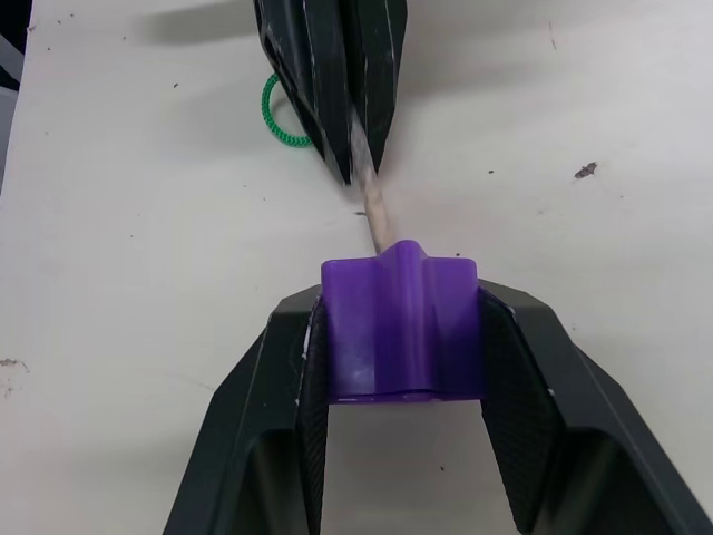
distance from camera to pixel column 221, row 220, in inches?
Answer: 4.7 in
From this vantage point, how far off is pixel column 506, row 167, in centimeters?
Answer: 12.2 cm
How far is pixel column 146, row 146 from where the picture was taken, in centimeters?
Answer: 13.0 cm
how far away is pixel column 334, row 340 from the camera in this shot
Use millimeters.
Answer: 84 mm
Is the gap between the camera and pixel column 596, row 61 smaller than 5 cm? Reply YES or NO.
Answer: NO
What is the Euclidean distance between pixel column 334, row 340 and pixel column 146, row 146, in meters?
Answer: 0.090 m
